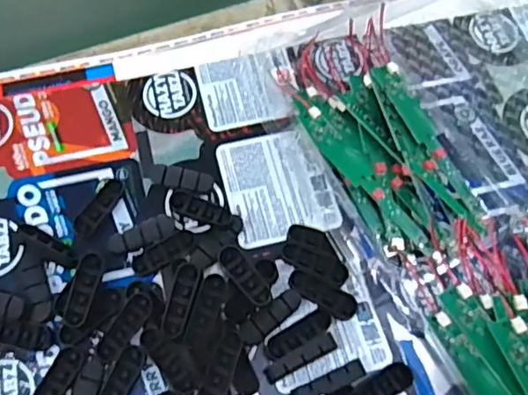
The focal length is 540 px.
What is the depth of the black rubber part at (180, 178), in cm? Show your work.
Endpoints: (147, 173), (213, 185)
Real size ≈ 5.0 cm
Size in pixels = √((213 - 147)² + (185 - 173)²) = 67 px
Depth = focal length × real size / size in pixels = 540 × 5.0 / 67 = 40.3 cm
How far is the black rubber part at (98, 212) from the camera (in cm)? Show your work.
Endpoints: (121, 181), (78, 236)
Real size ≈ 5.1 cm
Size in pixels = √((121 - 78)² + (236 - 181)²) = 70 px
Depth = focal length × real size / size in pixels = 540 × 5.1 / 70 = 39.3 cm
